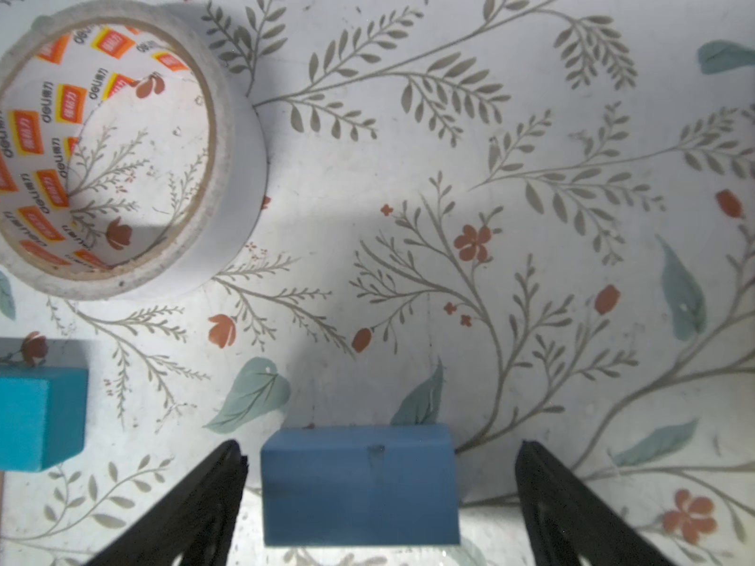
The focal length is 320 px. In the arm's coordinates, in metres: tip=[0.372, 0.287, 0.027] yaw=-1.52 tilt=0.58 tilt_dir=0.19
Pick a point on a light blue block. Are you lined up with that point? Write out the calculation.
Light blue block: at (15, 411)
Going straight down, the gripper lands at: (386, 454)
Error right in the image ≈ -0.127 m
Error up in the image ≈ 0.008 m
Image right, in the arm's axes = (cos(yaw), sin(yaw)) = (cos(-1.52), sin(-1.52)) = (0.051, -0.999)
Image up, in the arm's axes = (-sin(yaw), cos(yaw)) = (0.999, 0.051)
Move = error right * image right + error up * image up = -0.127 * (0.051, -0.999) + 0.008 * (0.999, 0.051) = (0.002, 0.127) m
Goal = tip + move = (0.372, 0.287) + (0.002, 0.127) = (0.374, 0.414) m
Length of the move = sqrt(0.002^2 + 0.127^2) = 0.127 m
Lined up (within 0.02 m)? 0.127 >= 0.02, so no
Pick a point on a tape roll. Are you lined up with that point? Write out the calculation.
Tape roll: at (112, 209)
Going straight down, the gripper lands at: (386, 454)
Error right in the image ≈ -0.110 m
Error up in the image ≈ 0.079 m
Image right, in the arm's axes = (cos(yaw), sin(yaw)) = (cos(-1.52), sin(-1.52)) = (0.051, -0.999)
Image up, in the arm's axes = (-sin(yaw), cos(yaw)) = (0.999, 0.051)
Move = error right * image right + error up * image up = -0.110 * (0.051, -0.999) + 0.079 * (0.999, 0.051) = (0.073, 0.114) m
Goal = tip + move = (0.372, 0.287) + (0.073, 0.114) = (0.445, 0.401) m
Length of the move = sqrt(0.073^2 + 0.114^2) = 0.135 m
Lined up (within 0.02 m)? 0.135 >= 0.02, so no
